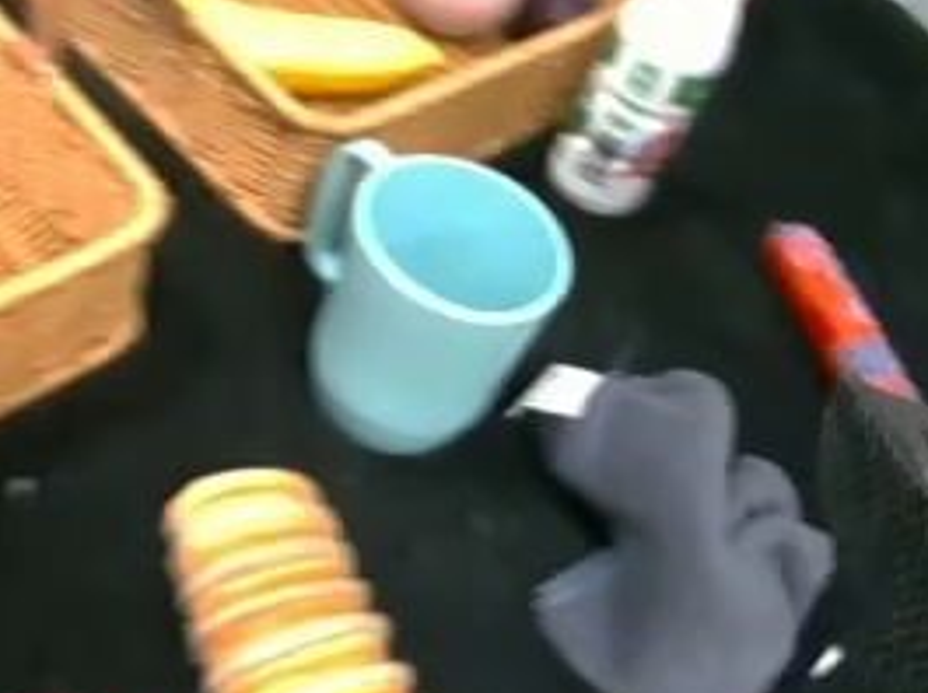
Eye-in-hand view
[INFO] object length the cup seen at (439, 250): 11.4 cm
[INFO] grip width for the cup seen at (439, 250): 7.9 cm
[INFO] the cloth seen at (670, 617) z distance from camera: 40.8 cm
